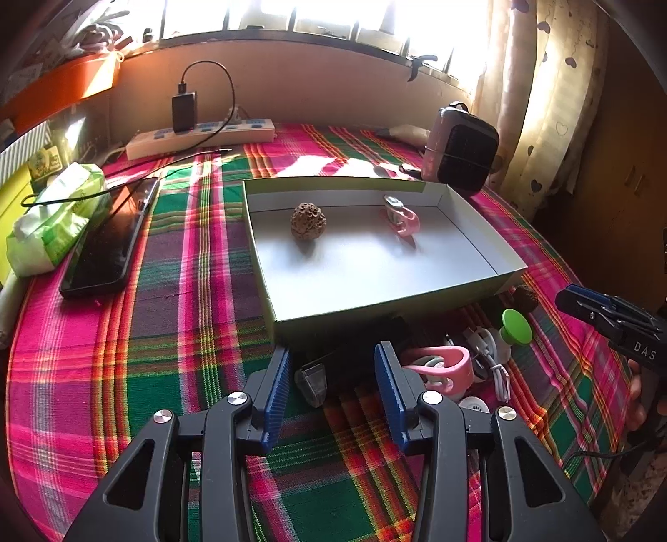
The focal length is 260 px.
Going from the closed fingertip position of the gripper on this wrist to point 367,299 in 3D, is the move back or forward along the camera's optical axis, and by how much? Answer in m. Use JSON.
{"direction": "forward", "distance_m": 0.051}

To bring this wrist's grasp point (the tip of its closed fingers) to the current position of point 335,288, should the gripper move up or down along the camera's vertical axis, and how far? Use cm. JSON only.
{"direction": "up", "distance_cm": 3.1}

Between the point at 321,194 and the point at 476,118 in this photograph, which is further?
the point at 476,118

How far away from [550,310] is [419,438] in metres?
0.28

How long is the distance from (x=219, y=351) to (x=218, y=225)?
0.393ft

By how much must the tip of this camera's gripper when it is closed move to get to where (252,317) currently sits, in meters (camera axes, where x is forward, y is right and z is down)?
(0.025, -0.050, -0.014)

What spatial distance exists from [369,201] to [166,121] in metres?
0.48

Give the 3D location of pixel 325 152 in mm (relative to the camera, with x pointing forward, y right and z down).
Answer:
(372, -13, -210)

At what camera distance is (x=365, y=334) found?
0.444 feet

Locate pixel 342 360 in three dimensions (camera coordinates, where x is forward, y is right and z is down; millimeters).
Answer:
(121, 4, 37)

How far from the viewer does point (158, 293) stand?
15.1 cm

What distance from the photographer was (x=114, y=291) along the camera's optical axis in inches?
5.47

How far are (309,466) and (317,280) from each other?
0.405ft

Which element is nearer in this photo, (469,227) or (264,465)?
(264,465)

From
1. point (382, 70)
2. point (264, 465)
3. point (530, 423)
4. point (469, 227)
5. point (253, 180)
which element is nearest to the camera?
point (264, 465)

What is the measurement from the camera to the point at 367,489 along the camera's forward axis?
10.0 centimetres

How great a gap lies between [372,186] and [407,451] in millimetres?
241

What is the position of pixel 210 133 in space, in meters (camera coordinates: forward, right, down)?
(0.315, -0.190, -0.232)

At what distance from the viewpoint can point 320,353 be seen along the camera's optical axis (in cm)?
14.8

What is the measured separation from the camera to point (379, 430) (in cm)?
12.4

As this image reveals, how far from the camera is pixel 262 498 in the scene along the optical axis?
0.290 feet

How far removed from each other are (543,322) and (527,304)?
46 mm

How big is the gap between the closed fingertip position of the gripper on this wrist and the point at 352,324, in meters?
0.02

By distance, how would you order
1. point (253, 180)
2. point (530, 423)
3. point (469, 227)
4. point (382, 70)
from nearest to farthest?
point (530, 423)
point (253, 180)
point (469, 227)
point (382, 70)

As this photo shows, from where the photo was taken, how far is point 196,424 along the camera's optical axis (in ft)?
0.22

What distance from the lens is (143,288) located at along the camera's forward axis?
0.491 ft
